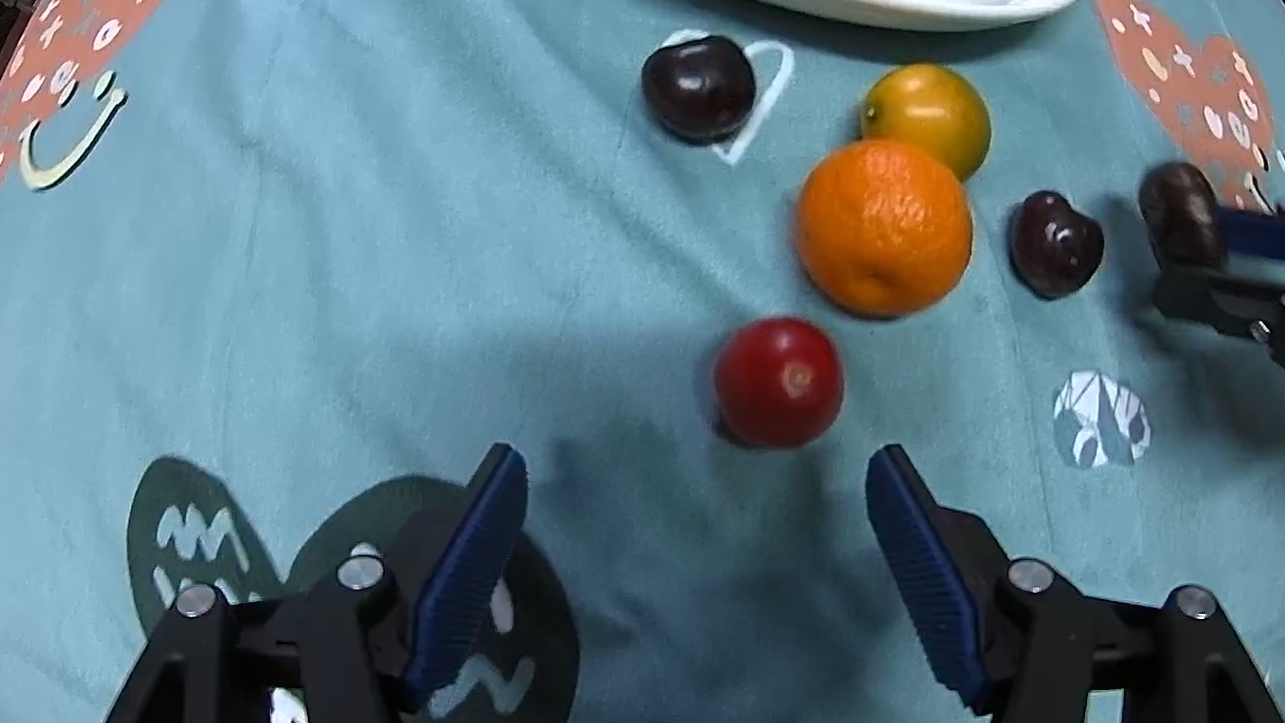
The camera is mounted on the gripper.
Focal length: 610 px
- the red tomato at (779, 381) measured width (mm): 29
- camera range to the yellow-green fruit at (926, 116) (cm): 15
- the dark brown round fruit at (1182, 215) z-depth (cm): 14
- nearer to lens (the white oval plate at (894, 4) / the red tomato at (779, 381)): red tomato
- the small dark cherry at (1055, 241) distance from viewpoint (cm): 16
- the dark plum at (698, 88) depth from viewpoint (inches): 6
